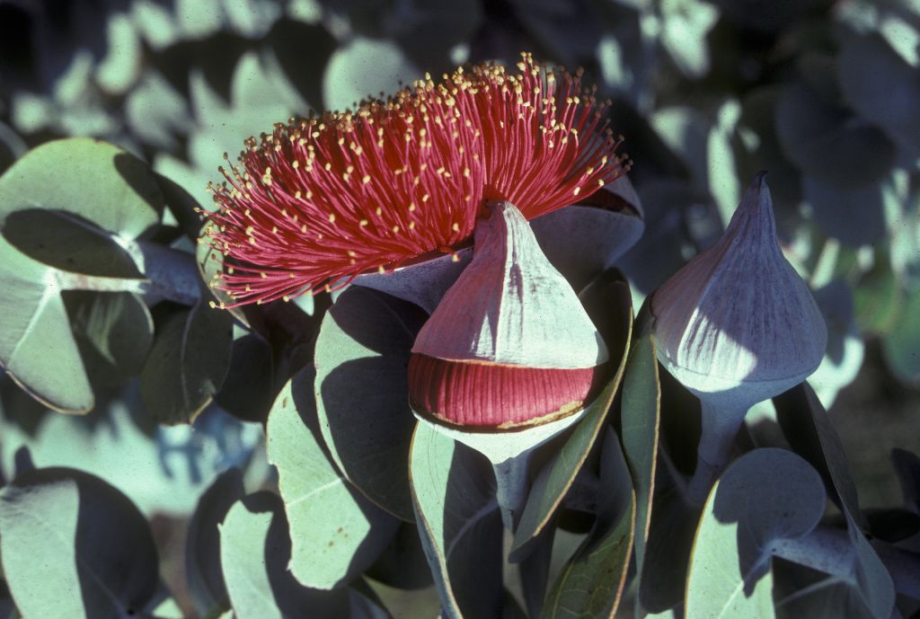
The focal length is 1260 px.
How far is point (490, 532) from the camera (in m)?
0.234
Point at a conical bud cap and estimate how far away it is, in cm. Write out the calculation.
Position in the image: (739, 313)
Edge pixels: (730, 390), (758, 175)
Span in the image = √((758 - 730)² + (390 - 175)²) = 217 px
Physical span ≈ 3.4 cm
Depth = focal length · physical span / span in the image = 1260 · 3.4 / 217 = 19.7 cm
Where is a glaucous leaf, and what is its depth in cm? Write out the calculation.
Position in the image: (587, 430)
Edge pixels: (518, 560), (625, 287)
Span in the image = √((625 - 518)² + (560 - 287)²) = 293 px
Physical span ≈ 4.9 cm
Depth = focal length · physical span / span in the image = 1260 · 4.9 / 293 = 21.1 cm
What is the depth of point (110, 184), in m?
0.254
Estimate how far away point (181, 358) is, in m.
0.254
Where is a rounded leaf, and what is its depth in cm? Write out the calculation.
Position in the image: (368, 393)
Edge pixels: (358, 286), (381, 507)
Span in the image = √((381 - 358)² + (507 - 286)²) = 222 px
Physical span ≈ 4.0 cm
Depth = focal length · physical span / span in the image = 1260 · 4.0 / 222 = 22.7 cm
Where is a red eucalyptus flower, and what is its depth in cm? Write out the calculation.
Position in the image: (405, 175)
Edge pixels: (209, 241), (604, 109)
Span in the image = √((604 - 209)² + (241 - 109)²) = 416 px
Physical span ≈ 7.5 cm
Depth = focal length · physical span / span in the image = 1260 · 7.5 / 416 = 22.7 cm
